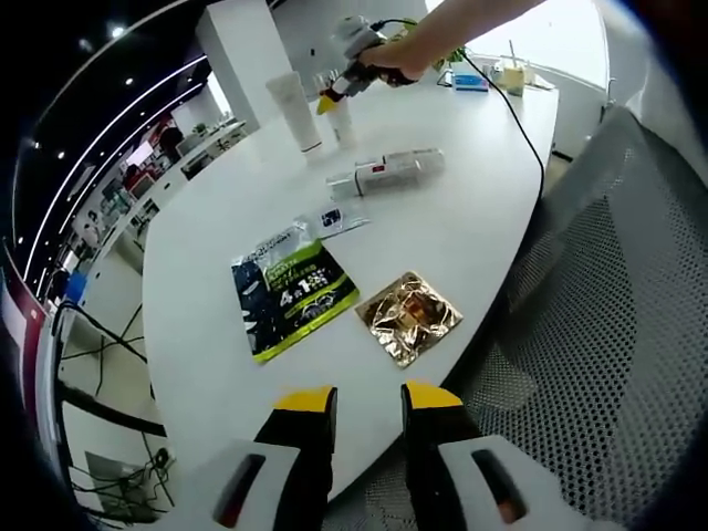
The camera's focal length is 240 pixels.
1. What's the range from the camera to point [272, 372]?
About 0.180 metres.
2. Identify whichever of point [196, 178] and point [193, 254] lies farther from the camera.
Point [196, 178].
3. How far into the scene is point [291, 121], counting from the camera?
About 0.318 metres.
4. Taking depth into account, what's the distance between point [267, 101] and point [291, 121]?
About 2.593 metres.
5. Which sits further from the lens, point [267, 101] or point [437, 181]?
Point [267, 101].
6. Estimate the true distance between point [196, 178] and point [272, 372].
About 0.975 metres.
